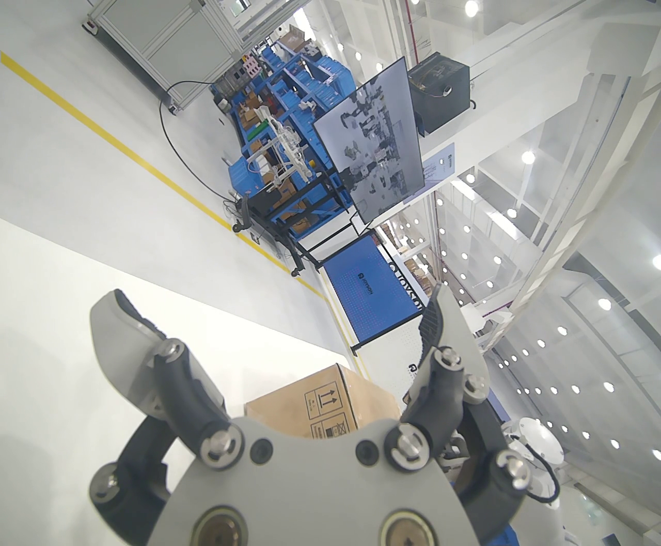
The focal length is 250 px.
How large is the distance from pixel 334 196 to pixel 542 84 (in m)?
3.055

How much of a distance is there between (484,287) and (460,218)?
188.2cm

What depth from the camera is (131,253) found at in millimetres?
1111

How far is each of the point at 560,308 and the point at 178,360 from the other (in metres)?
7.101

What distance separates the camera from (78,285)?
0.801ft

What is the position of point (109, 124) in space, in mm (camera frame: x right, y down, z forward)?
(-1287, -955, 1443)

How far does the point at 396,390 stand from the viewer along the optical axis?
291.7cm

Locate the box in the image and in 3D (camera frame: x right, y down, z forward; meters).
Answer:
(320, 397), at (0.006, 0.153, 0.313)

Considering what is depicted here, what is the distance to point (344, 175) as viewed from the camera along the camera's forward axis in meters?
2.303

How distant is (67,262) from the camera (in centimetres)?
24.6

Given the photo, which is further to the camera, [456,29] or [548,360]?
[548,360]

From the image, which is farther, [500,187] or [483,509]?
[500,187]

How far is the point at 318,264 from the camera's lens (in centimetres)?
420.4

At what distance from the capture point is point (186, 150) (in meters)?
2.234

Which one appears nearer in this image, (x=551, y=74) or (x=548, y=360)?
(x=551, y=74)

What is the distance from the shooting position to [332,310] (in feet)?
12.025

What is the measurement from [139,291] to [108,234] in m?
1.031

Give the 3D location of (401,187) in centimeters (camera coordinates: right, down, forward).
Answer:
(93.5, -97.9, 268.3)
